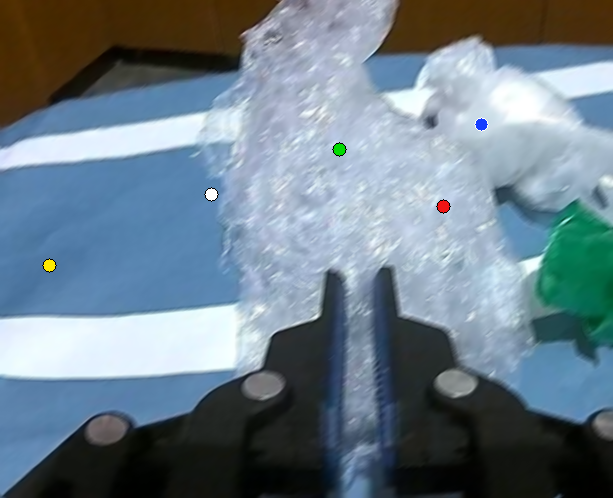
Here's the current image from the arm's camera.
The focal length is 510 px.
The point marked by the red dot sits 144mm from the camera.
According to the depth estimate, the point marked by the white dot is 239mm from the camera.
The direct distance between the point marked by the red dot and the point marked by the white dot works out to 128mm.
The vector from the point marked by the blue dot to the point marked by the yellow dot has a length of 201mm.
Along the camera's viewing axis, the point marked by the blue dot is 195mm out.
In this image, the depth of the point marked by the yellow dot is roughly 216mm.
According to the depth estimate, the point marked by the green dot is 148mm from the camera.
